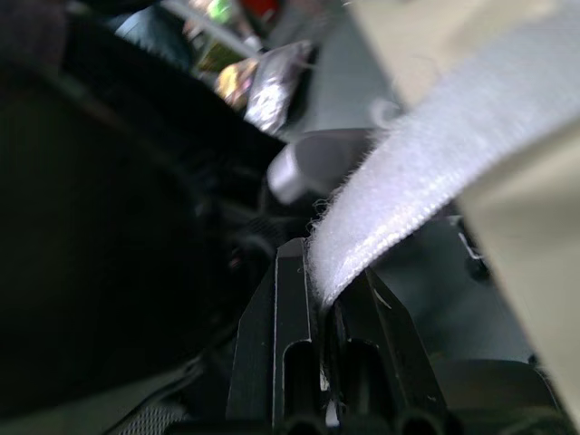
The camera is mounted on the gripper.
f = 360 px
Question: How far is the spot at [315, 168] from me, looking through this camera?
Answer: Roughly 343 mm.

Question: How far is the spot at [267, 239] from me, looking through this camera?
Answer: Roughly 286 mm.

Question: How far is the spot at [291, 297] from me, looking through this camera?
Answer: Roughly 69 mm.

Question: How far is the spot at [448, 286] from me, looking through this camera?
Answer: Roughly 810 mm.

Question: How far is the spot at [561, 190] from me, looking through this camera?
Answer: Roughly 117 mm.

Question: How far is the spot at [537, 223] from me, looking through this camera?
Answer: Roughly 121 mm.

